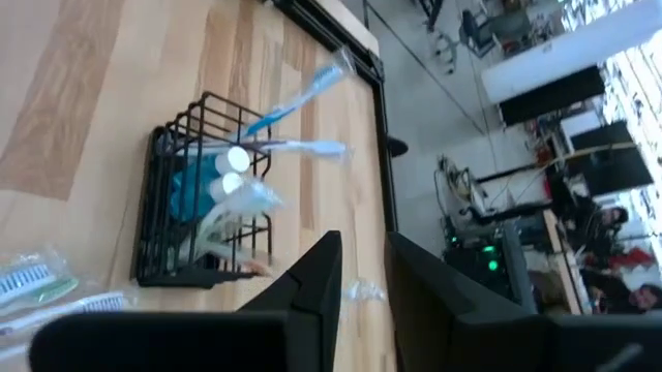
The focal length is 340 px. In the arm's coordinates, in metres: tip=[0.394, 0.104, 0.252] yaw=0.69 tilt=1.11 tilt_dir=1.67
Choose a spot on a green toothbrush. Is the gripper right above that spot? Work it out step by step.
Green toothbrush: at (52, 292)
Going straight down, the gripper lands at: (94, 311)
Gap right in the image ~ -0.032 m
Gap up in the image ~ 0.010 m
Image right, in the arm's axes = (cos(yaw), sin(yaw)) = (cos(0.69), sin(0.69)) = (0.771, 0.637)
Image up, in the arm's axes = (-sin(yaw), cos(yaw)) = (-0.637, 0.771)
Move = gap right * image right + gap up * image up = -0.032 * (0.771, 0.637) + 0.010 * (-0.637, 0.771) = (-0.031, -0.013) m
Target = tip + move = (0.394, 0.104) + (-0.031, -0.013) = (0.363, 0.091) m
Length of the move = sqrt((-0.031)**2 + (-0.013)**2) = 0.034 m
Lined up (within 0.02 m)? 0.034 >= 0.02, so no
